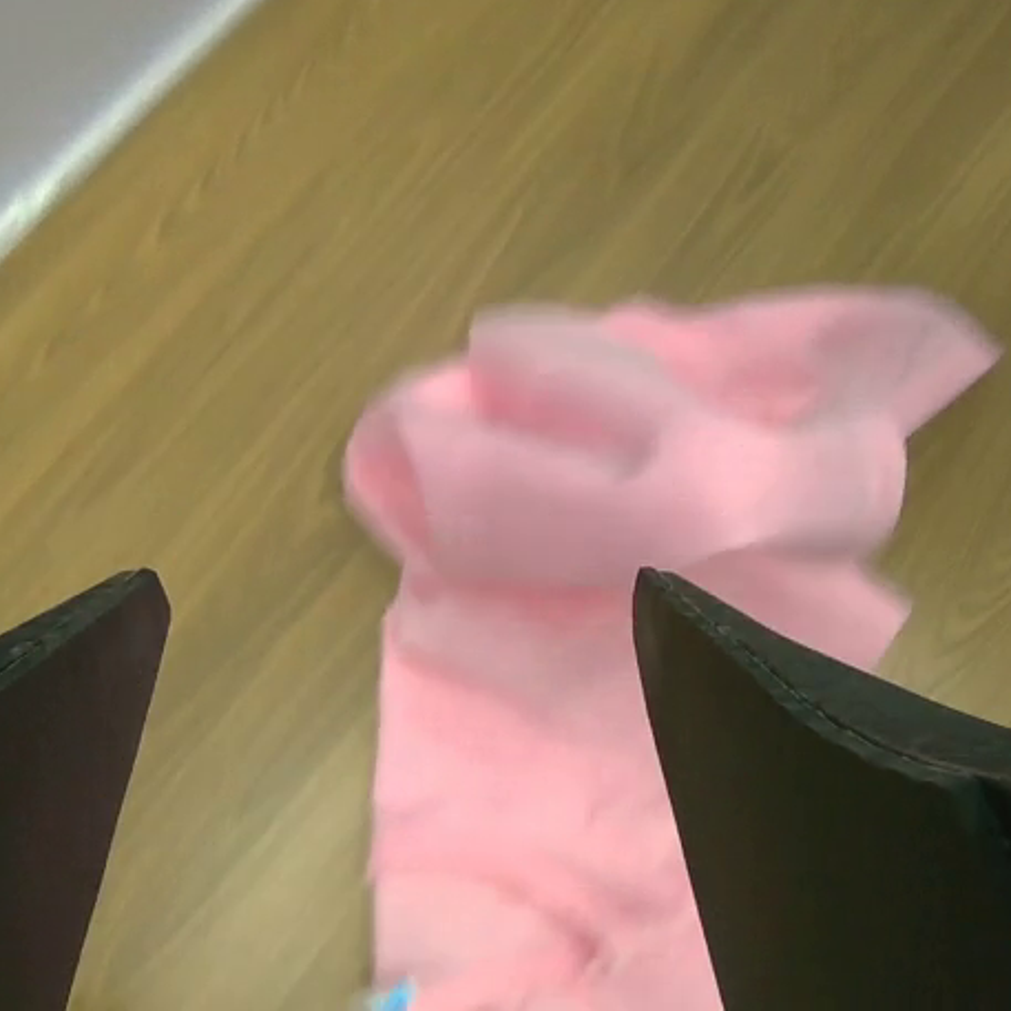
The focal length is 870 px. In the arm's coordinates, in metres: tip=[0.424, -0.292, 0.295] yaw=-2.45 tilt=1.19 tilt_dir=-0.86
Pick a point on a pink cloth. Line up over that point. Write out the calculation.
Pink cloth: pixel (536, 713)
Going straight down, the gripper lands at: (451, 694)
Error right in the image: about 0.039 m
Error up in the image: about -0.009 m
Image right, in the arm's axes = (cos(yaw), sin(yaw)) = (cos(-2.45), sin(-2.45)) = (-0.770, -0.638)
Image up, in the arm's axes = (-sin(yaw), cos(yaw)) = (0.638, -0.770)
Move = error right * image right + error up * image up = 0.039 * (-0.770, -0.638) + (-0.009) * (0.638, -0.770) = (-0.036, -0.018) m
New position = tip + move = (0.424, -0.292) + (-0.036, -0.018) = (0.388, -0.310) m
Length of the move = sqrt((-0.036)^2 + (-0.018)^2) = 0.040 m
Lined up to begin with (within 0.02 m)? 0.040 >= 0.02, so no
